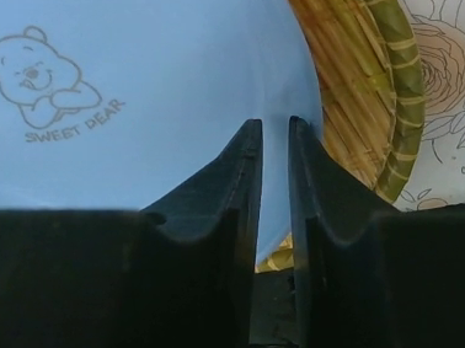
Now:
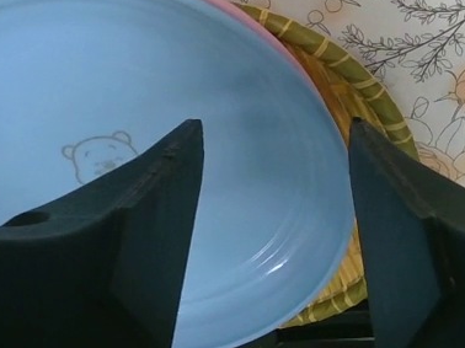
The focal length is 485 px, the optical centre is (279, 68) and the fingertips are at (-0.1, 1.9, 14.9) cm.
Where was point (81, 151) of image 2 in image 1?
out of view
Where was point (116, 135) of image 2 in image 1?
[28, 33]
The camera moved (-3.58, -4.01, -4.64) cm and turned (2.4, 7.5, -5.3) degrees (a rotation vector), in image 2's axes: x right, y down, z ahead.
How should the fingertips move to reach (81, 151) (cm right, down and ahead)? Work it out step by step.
Match in image 1: out of view, so can't triangulate
Depth: about 20.1 cm
Right of the camera = (x - centre x) * depth / focal length = (81 - 279) * 20.1 / 485 = -8.2 cm
Down from the camera = (y - centre y) * depth / focal length = (151 - 68) * 20.1 / 485 = 3.4 cm
Offset = (right, down, depth) - fingertips = (-8.2, 3.4, 20.1) - (-0.1, 1.9, 14.9) = (-8.1, 1.5, 5.2) cm
Between the fingers? no
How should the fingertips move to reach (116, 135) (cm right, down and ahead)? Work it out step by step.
Match in image 1: (28, 33)
Lens distortion: small
With the camera's turn undone = (28, 33) rotated by (-2.4, -7.5, 5.3) degrees = (-54, 23)
Parallax in x = -54 - 116 = -170 px
Pixels from centre = -54 - 279 = -333 px
Depth = (focal length * move right - pixels from centre * move ahead) / parallax = (485 * (-3.58) - (-333) * (-4.64)) / (-170) = (-1736.3 - 1545.12) / (-170) = -3281.42 / (-170) = 19.3 cm
Right of the camera = (x - centre x) * depth / focal length = (116 - 279) * 19.3 / 485 = -6.5 cm
Down from the camera = (y - centre y) * depth / focal length = (135 - 68) * 19.3 / 485 = 2.7 cm
Offset = (right, down, depth) - fingertips = (-6.5, 2.7, 19.3) - (-0.1, 1.9, 14.9) = (-6.4, 0.8, 4.4) cm
Between the fingers? no
